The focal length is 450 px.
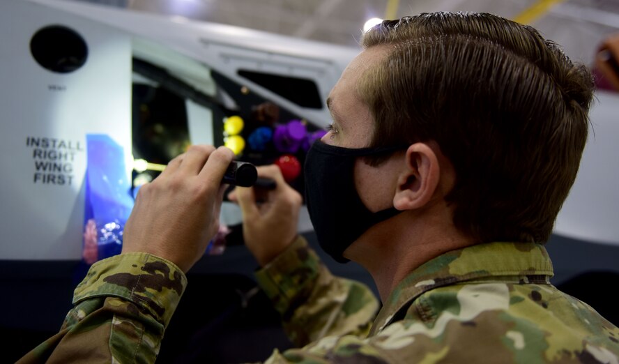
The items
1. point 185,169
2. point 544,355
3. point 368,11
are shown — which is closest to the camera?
point 544,355

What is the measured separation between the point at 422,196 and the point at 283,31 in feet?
15.6

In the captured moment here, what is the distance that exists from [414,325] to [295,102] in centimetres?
94

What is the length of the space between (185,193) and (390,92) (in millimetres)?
308

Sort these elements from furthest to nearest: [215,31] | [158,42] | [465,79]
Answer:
[215,31] → [158,42] → [465,79]

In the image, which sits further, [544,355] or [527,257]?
[527,257]

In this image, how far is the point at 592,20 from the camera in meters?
4.48

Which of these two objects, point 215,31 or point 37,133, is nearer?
point 37,133

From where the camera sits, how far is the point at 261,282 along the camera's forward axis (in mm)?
960

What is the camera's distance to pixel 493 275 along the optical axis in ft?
1.73

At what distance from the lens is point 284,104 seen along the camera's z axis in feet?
3.56

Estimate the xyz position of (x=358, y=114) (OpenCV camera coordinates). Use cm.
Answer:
(7, -9, 61)

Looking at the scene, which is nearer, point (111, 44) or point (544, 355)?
point (544, 355)

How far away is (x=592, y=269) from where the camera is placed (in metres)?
1.51

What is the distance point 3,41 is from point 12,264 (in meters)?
0.38

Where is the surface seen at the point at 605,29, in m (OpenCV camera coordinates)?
(3.09, -1.59, 4.70)

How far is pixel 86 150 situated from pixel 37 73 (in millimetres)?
163

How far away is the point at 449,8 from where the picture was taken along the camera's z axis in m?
4.12

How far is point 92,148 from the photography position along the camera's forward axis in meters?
0.79

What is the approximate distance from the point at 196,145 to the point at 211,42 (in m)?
0.57

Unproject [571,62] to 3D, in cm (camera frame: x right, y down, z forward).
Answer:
(36, -17, 63)

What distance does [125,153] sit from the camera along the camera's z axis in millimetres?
808

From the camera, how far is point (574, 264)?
1477 millimetres
